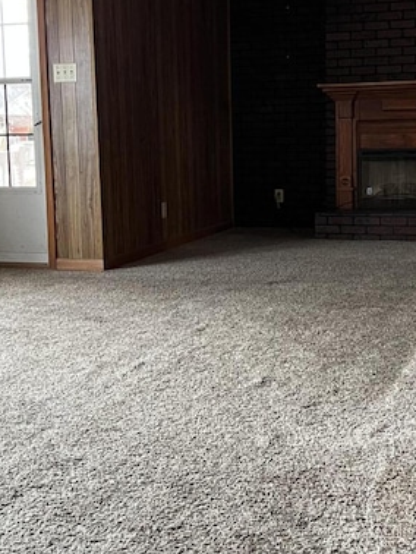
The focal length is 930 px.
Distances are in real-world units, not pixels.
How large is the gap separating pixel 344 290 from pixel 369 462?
7.96 ft

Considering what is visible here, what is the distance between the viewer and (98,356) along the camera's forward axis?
347 centimetres

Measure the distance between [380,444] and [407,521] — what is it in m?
0.48

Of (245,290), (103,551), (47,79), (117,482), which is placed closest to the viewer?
(103,551)

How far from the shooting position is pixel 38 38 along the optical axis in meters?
5.64

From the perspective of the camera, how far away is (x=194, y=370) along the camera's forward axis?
324cm

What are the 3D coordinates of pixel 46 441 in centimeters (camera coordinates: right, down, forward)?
(-44, 44, 255)

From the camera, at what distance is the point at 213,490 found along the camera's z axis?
218 centimetres

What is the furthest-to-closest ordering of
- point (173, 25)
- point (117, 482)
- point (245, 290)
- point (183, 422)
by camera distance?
point (173, 25) → point (245, 290) → point (183, 422) → point (117, 482)

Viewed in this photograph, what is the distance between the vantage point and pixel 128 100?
603 centimetres

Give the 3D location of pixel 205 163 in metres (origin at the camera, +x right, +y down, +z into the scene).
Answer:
(-0.02, -0.92, 7.48)

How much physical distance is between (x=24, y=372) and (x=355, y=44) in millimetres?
4825

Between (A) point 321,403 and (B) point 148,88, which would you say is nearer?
(A) point 321,403

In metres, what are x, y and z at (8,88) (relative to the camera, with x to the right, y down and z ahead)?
(-1.27, -1.19, 5.87)

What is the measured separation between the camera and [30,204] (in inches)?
232

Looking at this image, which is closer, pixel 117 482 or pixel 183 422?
pixel 117 482

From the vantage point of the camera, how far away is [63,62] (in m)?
5.61

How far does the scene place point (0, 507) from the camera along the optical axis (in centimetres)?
212

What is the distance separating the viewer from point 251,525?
6.52 feet

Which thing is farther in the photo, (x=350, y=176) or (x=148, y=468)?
(x=350, y=176)

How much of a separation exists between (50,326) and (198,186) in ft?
11.4

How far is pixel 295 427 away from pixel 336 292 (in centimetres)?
213

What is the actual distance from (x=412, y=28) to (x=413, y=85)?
1.53 feet
